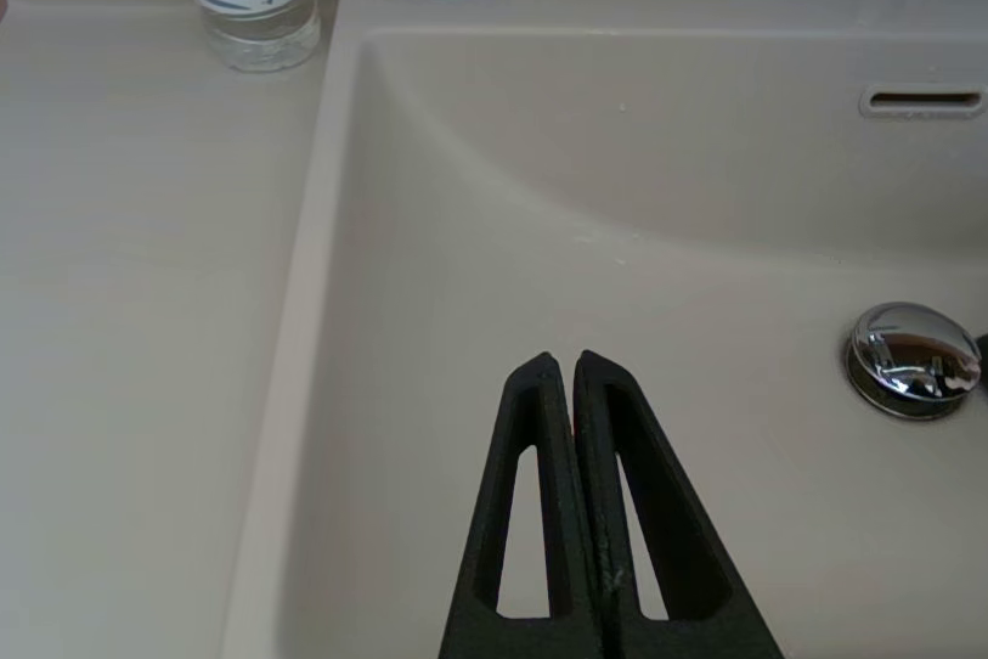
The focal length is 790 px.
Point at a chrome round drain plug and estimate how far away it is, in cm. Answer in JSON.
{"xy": [914, 359], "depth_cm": 43.3}
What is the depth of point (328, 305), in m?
0.293
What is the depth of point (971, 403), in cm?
43.5
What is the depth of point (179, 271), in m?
0.402
